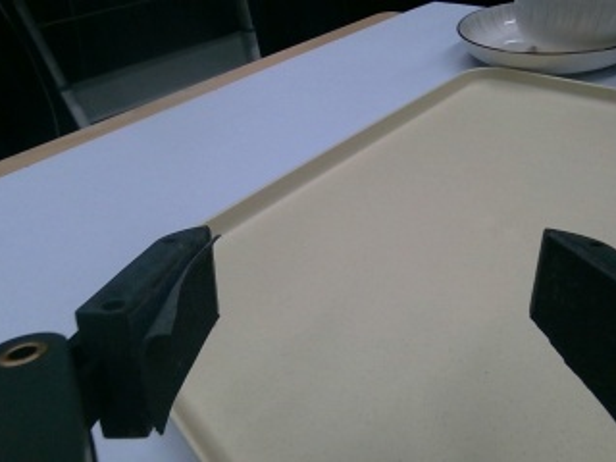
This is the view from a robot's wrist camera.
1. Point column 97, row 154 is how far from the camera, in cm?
Roughly 38.9cm
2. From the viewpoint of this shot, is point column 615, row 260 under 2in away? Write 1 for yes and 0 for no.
0
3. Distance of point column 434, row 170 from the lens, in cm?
Roughly 28.6cm
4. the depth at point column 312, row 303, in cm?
Roughly 21.4cm
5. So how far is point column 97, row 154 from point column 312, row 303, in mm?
Roughly 281mm
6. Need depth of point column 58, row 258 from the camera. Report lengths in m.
Roughly 0.278m
